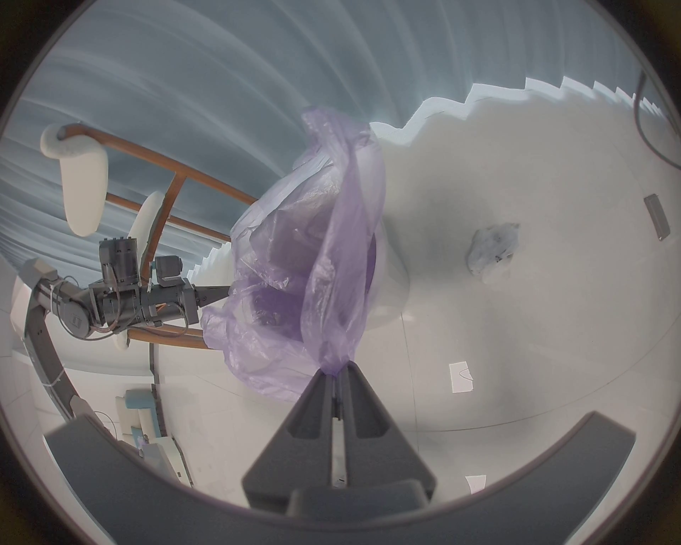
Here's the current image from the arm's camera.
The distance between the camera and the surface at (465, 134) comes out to 36 cm.
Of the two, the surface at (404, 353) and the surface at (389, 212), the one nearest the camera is the surface at (404, 353).
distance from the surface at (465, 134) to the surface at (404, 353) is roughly 58 cm
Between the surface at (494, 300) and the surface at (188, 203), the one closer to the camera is the surface at (494, 300).
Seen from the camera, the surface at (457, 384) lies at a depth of 27 cm.
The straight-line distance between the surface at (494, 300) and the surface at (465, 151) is 37 cm.
